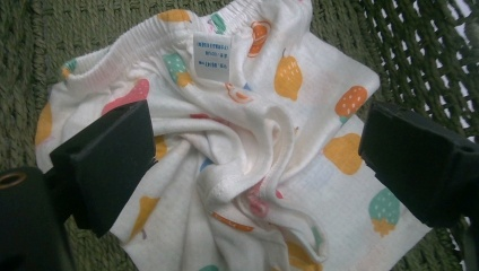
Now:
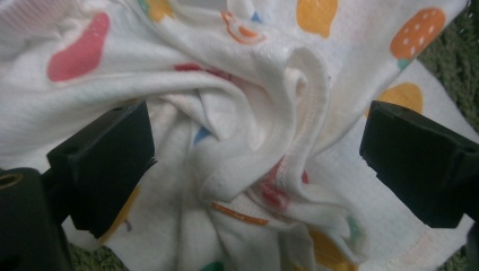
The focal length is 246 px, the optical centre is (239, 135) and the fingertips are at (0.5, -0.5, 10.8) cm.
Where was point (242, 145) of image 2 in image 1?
[236, 168]
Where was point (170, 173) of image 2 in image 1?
[180, 193]
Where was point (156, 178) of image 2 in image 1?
[169, 197]
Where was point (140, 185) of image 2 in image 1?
[156, 202]
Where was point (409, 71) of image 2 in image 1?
[353, 125]
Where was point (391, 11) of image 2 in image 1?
[336, 86]
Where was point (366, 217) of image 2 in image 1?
[328, 232]
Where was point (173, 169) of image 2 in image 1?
[182, 191]
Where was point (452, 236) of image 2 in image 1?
[395, 249]
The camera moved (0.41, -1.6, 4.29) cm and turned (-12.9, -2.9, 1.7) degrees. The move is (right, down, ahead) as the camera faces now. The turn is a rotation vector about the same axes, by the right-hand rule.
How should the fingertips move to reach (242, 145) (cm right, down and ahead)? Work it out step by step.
Match in image 1: (236, 168)
Lens distortion: small
Corrected for the turn = (236, 168) rotated by (12.9, 2.9, -1.7) degrees = (249, 112)
Disparity in y = 112 - 145 = -33 px
Pixels from centre = 112 - 135 = -23 px
Depth = (focal length * move down - pixels from centre * move ahead) / disparity = (246 * (-1.6) - (-23) * 4.29) / (-33) = (-393.6 - (-98.67)) / (-33) = -294.93 / (-33) = 8.9 cm
Right of the camera = (x - centre x) * depth / focal length = (242 - 239) * 8.9 / 246 = 0.1 cm
Down from the camera = (y - centre y) * depth / focal length = (145 - 135) * 8.9 / 246 = 0.4 cm
Offset = (right, down, depth) - fingertips = (0.1, 0.4, 8.9) - (0.5, -0.5, 10.8) = (-0.4, 0.9, -1.9) cm
Between the fingers? yes
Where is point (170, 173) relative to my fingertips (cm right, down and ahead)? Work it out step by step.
Match in image 1: (180, 193)
Lens distortion: small
Corrected for the turn = (180, 193) rotated by (12.9, 2.9, -1.7) degrees = (195, 138)
Disparity in y = 138 - 173 = -35 px
Pixels from centre = 138 - 135 = 3 px
Depth = (focal length * move down - pixels from centre * move ahead) / disparity = (246 * (-1.6) - 3 * 4.29) / (-35) = (-393.6 - 12.87) / (-35) = -406.47 / (-35) = 11.6 cm
Right of the camera = (x - centre x) * depth / focal length = (170 - 239) * 11.6 / 246 = -3.3 cm
Down from the camera = (y - centre y) * depth / focal length = (173 - 135) * 11.6 / 246 = 1.8 cm
Offset = (right, down, depth) - fingertips = (-3.3, 1.8, 11.6) - (0.5, -0.5, 10.8) = (-3.8, 2.3, 0.8) cm
Between the fingers? no
